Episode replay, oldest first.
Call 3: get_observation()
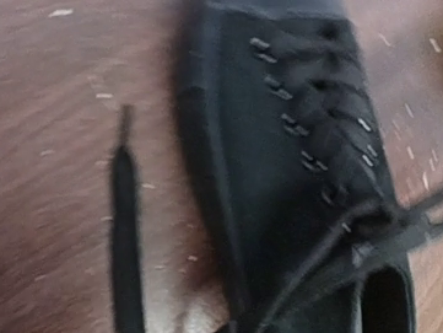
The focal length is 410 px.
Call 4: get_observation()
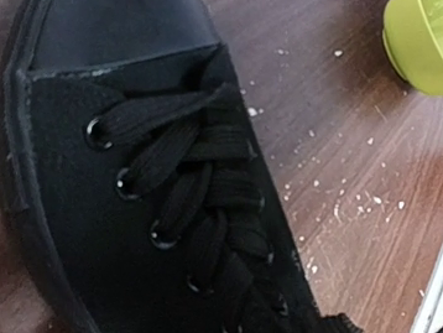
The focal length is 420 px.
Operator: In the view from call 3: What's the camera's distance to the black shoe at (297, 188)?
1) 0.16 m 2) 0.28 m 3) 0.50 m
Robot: 1) 0.16 m
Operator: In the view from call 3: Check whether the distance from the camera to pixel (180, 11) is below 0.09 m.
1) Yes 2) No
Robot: 2) No
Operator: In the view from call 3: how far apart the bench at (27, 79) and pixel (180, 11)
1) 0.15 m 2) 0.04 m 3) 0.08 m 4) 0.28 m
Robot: 3) 0.08 m
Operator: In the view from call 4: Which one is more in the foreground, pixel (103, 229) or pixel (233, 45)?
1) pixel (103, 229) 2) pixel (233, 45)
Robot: 1) pixel (103, 229)
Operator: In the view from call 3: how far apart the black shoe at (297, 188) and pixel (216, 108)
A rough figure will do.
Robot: 0.04 m.
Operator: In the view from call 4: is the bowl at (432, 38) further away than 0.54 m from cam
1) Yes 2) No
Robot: 2) No
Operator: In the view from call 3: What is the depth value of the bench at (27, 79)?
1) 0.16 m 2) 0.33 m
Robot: 1) 0.16 m
